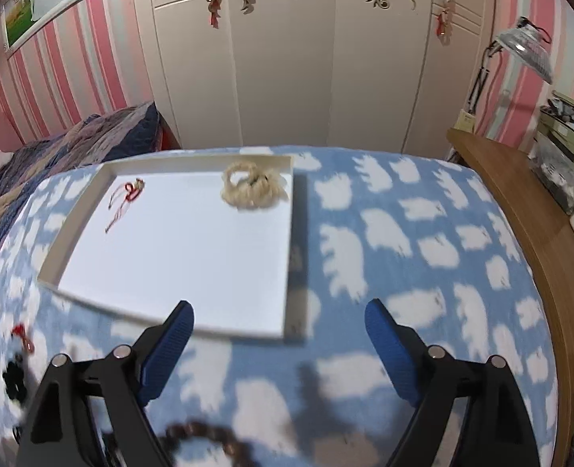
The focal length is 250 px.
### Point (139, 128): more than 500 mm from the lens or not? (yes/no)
Yes.

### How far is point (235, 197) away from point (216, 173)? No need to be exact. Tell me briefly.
73 mm or so.

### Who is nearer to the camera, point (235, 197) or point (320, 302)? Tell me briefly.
Point (320, 302).

